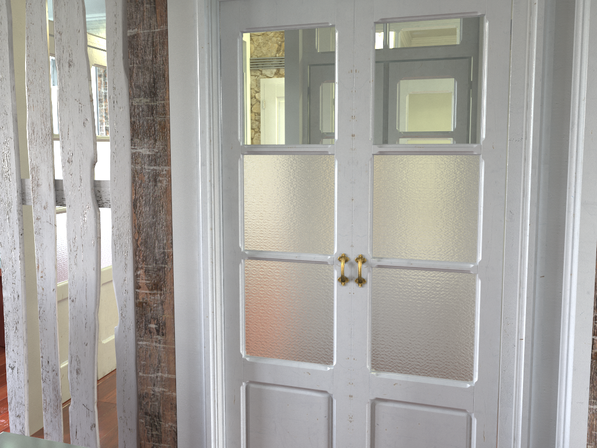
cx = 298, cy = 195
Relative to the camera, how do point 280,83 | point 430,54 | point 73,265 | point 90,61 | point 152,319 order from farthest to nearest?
point 90,61, point 73,265, point 152,319, point 280,83, point 430,54

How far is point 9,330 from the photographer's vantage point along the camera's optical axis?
7.84 ft

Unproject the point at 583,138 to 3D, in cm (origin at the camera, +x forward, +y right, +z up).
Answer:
(151, 83, 17)

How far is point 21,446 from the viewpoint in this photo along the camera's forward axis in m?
1.38

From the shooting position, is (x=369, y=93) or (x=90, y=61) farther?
(x=90, y=61)

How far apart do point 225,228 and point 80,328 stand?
85 cm

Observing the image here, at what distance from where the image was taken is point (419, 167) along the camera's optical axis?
1.82 meters

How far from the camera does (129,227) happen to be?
7.09 feet

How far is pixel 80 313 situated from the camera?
7.44 feet

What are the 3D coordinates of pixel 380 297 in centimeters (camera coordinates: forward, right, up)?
(190, 30, -38)

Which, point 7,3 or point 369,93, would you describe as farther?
point 7,3

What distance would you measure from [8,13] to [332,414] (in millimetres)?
2166

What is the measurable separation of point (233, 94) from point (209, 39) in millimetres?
218

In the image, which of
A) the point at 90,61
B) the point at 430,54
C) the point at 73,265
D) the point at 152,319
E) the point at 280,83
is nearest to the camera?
the point at 430,54

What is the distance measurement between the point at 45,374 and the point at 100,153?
5.02 feet

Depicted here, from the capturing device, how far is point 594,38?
1475 millimetres

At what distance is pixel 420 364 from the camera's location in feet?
6.17

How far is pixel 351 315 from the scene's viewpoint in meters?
1.92

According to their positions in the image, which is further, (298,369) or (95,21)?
(95,21)

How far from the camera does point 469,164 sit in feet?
5.82

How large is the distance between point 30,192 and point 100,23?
1.55 metres

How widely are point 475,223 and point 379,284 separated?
1.33 feet

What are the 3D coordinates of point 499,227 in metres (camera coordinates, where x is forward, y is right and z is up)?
(1.75, 0.68, -0.11)
